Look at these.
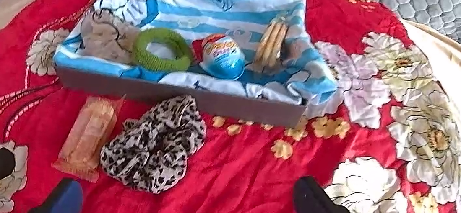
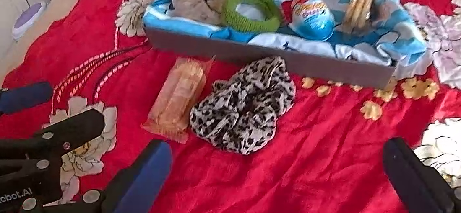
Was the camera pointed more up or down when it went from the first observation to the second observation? down
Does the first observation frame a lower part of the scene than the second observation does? no
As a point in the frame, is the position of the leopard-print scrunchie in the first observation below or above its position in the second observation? below
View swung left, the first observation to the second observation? yes
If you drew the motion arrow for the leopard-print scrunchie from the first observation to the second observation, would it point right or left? right
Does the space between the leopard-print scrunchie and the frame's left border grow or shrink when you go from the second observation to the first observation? shrink
